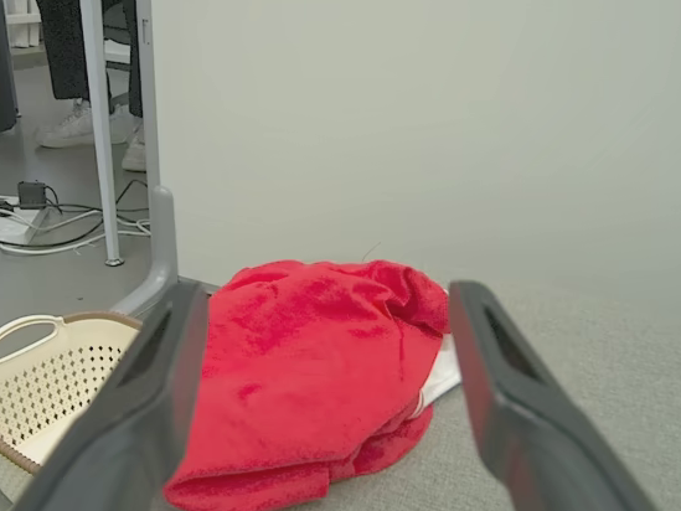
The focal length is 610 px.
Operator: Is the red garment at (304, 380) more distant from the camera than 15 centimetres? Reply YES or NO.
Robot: YES
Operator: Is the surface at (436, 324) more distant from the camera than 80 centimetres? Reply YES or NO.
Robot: NO
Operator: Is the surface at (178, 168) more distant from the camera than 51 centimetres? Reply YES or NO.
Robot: YES
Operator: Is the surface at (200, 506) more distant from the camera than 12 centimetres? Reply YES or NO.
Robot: YES
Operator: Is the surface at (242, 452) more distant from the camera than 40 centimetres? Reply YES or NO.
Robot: NO
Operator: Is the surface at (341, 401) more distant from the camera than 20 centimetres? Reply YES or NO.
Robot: YES
